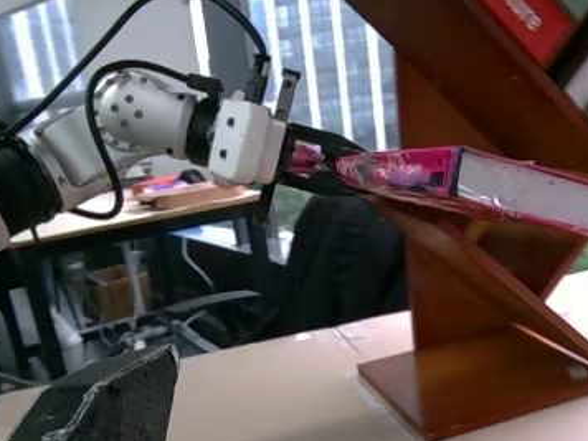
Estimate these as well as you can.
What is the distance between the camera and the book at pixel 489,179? The book at pixel 489,179 appears at a camera distance of 15.0 in.
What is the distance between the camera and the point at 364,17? The point at 364,17 appears at a camera distance of 19.8 in.
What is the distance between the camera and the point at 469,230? The point at 469,230 appears at a camera distance of 20.9 in.
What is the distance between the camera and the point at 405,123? The point at 405,123 appears at a camera distance of 22.1 in.
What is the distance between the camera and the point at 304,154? The point at 304,154 appears at a camera distance of 18.5 in.
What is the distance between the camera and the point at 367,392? The point at 367,392 appears at a camera distance of 22.8 in.
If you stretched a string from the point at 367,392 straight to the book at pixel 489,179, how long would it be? In the real scene, the point at 367,392 and the book at pixel 489,179 are separated by 10.8 in, point to point.
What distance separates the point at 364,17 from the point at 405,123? The Euclidean distance from the point at 364,17 to the point at 405,123 measures 3.9 in.
